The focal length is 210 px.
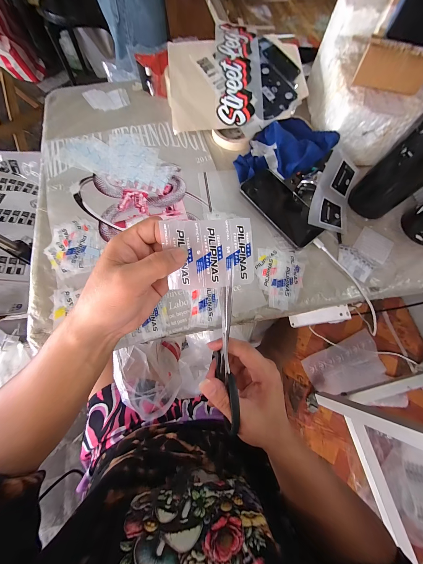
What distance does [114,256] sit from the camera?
0.182m

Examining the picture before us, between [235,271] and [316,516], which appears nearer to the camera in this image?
[235,271]

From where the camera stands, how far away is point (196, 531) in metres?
0.216

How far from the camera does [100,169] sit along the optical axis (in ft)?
1.393

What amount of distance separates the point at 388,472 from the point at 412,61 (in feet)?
4.437

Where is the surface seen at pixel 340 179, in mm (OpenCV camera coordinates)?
(245, -194, 397)

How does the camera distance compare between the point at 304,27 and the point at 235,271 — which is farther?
the point at 304,27

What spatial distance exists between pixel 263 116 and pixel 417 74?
23.6 centimetres

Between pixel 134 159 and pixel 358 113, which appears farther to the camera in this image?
pixel 134 159

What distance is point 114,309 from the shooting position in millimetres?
169

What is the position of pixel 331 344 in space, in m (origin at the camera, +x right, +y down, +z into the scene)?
(0.617, 0.318, 1.070)

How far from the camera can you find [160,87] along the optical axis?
46.8 centimetres

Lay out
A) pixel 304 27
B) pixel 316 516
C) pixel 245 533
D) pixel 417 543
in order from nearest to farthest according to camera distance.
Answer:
pixel 245 533
pixel 316 516
pixel 304 27
pixel 417 543

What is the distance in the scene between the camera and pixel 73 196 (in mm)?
396

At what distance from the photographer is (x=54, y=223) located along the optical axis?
0.375 m

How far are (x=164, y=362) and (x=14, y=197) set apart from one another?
984 mm

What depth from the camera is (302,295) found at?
35.0 cm

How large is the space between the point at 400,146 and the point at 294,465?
1.513 ft

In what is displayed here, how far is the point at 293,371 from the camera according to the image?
104.0cm

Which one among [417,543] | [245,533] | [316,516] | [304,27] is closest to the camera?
[245,533]

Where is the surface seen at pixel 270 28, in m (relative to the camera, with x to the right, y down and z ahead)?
(0.186, -0.795, 0.654)

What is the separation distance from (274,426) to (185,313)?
187mm

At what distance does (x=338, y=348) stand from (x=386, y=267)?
0.856m
